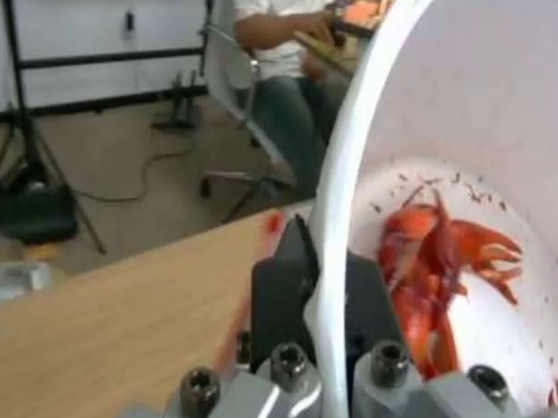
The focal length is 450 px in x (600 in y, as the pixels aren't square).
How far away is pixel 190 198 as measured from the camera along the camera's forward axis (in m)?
2.32

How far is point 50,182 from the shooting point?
1997 millimetres

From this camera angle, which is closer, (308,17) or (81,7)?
(308,17)

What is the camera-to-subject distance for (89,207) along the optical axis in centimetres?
209.1

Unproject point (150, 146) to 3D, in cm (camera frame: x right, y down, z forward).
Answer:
(-76.0, -27.6, 261.8)

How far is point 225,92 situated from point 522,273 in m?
1.85

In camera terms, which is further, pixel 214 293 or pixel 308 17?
pixel 308 17

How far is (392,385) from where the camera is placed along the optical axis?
0.09 meters

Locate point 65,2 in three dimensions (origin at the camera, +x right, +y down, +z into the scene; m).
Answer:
(-1.157, -0.838, 2.411)

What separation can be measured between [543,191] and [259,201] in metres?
2.13

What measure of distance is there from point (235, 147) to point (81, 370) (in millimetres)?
2387

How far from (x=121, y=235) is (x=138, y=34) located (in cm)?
115.4

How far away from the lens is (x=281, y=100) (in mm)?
1797

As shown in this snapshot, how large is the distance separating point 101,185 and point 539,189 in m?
2.25

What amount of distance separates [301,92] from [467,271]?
1683 millimetres

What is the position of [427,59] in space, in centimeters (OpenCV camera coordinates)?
(6.4, -4.8, 19.7)

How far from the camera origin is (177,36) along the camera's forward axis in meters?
2.88

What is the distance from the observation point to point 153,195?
7.432 ft

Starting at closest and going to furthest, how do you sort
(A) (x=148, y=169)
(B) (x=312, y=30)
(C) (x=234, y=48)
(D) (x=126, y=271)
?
1. (D) (x=126, y=271)
2. (B) (x=312, y=30)
3. (C) (x=234, y=48)
4. (A) (x=148, y=169)

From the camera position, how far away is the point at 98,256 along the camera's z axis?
6.073 feet

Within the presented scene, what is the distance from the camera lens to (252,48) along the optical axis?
171.7 centimetres

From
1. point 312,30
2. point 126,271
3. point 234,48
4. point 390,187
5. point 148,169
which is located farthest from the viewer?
point 148,169

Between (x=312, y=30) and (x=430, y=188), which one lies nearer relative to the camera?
(x=430, y=188)
